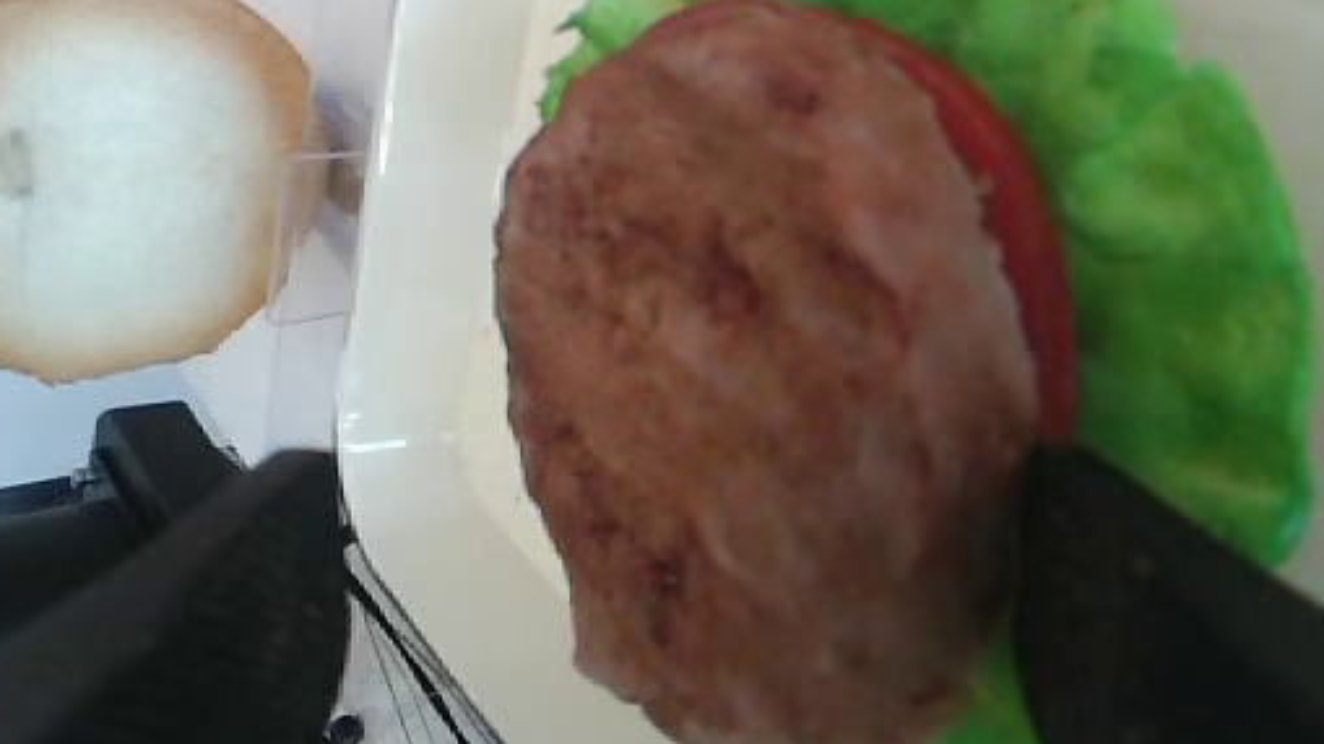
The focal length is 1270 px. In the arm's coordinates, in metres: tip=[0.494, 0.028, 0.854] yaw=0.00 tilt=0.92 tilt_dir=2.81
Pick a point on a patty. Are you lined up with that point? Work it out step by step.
Patty: pixel (758, 440)
Spot straight below the gripper: (731, 514)
Gap right in the picture: about 0.003 m
Gap up in the picture: about 0.008 m
Picture right, in the arm's axes = (cos(yaw), sin(yaw)) = (cos(0.00), sin(0.00)) = (1.000, 0.000)
Picture up, in the arm's axes = (-sin(yaw), cos(yaw)) = (0.000, 1.000)
Move = gap right * picture right + gap up * picture up = 0.003 * (1.000, 0.000) + 0.008 * (0.000, 1.000) = (0.003, 0.008) m
Target = tip + move = (0.494, 0.028) + (0.003, 0.008) = (0.497, 0.036) m
Distance to move = sqrt(0.003^2 + 0.008^2) = 0.009 m
Lined up (within 0.02 m)? 0.009 < 0.02, so yes
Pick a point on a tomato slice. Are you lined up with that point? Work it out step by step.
Tomato slice: pixel (1018, 217)
Spot straight below the gripper: (731, 514)
Gap right in the picture: about 0.011 m
Gap up in the picture: about 0.030 m
Picture right, in the arm's axes = (cos(yaw), sin(yaw)) = (cos(0.00), sin(0.00)) = (1.000, 0.000)
Picture up, in the arm's axes = (-sin(yaw), cos(yaw)) = (0.000, 1.000)
Move = gap right * picture right + gap up * picture up = 0.011 * (1.000, 0.000) + 0.030 * (0.000, 1.000) = (0.011, 0.030) m
Target = tip + move = (0.494, 0.028) + (0.011, 0.030) = (0.505, 0.058) m
Distance to move = sqrt(0.011^2 + 0.030^2) = 0.032 m
Lined up (within 0.02 m)? 0.032 >= 0.02, so no
